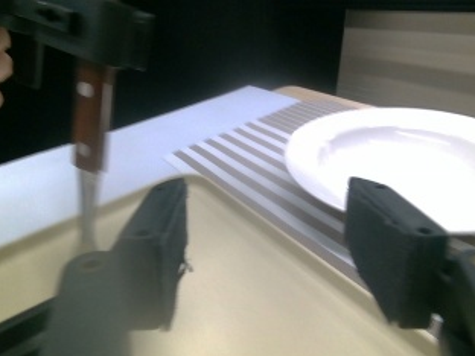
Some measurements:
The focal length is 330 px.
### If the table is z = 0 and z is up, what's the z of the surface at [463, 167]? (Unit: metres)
0.017 m

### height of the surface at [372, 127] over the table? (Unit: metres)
0.029 m

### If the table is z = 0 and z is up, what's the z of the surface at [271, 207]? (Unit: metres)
0.000 m

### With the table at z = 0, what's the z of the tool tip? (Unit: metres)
0.115 m

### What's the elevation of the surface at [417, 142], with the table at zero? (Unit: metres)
0.021 m

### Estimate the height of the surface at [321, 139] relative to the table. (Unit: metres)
0.029 m

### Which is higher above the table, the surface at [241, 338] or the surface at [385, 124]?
The surface at [385, 124]

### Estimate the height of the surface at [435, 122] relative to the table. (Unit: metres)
0.036 m

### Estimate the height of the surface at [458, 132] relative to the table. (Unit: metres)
0.035 m

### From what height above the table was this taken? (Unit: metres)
0.180 m

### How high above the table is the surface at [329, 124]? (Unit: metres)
0.035 m

